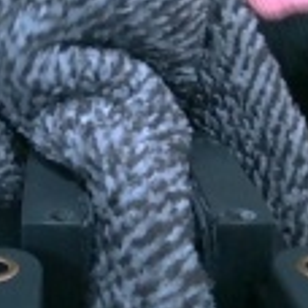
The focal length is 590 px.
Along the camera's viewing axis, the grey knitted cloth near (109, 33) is 0.08 m out.
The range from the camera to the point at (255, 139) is 0.09 m.
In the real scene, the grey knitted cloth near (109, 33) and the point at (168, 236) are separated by 0.03 m, point to point.
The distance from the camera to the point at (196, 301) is 0.08 m.
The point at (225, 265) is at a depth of 0.08 m.
